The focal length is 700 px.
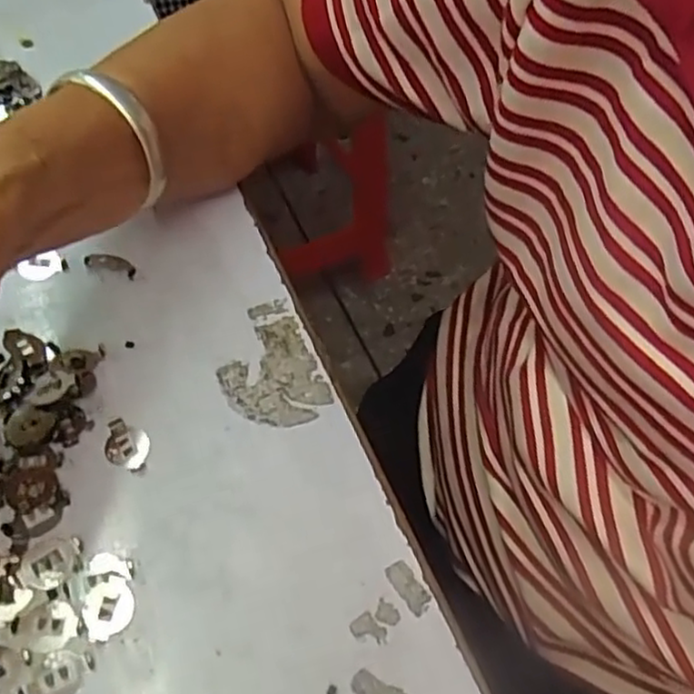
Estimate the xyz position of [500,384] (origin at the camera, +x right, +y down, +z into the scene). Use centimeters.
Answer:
(8.1, 2.0, 36.7)

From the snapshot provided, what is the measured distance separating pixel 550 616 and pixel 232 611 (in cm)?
18.4

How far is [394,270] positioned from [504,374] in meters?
0.978

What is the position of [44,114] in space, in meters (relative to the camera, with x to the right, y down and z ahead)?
(-0.106, -0.081, 0.243)

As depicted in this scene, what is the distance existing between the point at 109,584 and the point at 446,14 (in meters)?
0.244

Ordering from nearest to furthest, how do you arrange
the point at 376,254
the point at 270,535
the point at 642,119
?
the point at 642,119, the point at 270,535, the point at 376,254

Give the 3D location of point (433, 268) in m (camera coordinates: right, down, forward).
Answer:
(0.166, -0.150, 1.329)

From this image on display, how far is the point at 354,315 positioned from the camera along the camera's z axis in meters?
1.254

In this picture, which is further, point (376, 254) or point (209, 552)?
point (376, 254)

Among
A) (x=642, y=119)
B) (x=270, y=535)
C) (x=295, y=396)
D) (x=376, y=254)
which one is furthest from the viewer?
(x=376, y=254)

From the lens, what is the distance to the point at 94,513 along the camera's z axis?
0.251 metres

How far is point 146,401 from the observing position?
0.277 metres

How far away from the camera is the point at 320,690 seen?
22.6cm

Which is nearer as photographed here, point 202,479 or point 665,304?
point 665,304

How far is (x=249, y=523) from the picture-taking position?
10.01 inches

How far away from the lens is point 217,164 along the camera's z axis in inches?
12.57

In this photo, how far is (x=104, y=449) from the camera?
0.869 ft

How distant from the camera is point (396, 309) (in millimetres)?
1265

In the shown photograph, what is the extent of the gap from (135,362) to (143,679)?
120 millimetres

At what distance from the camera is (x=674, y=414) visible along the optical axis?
247 millimetres

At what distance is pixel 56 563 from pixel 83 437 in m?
0.048

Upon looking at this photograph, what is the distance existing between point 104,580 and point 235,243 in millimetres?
156

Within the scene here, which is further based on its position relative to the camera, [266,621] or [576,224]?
[576,224]
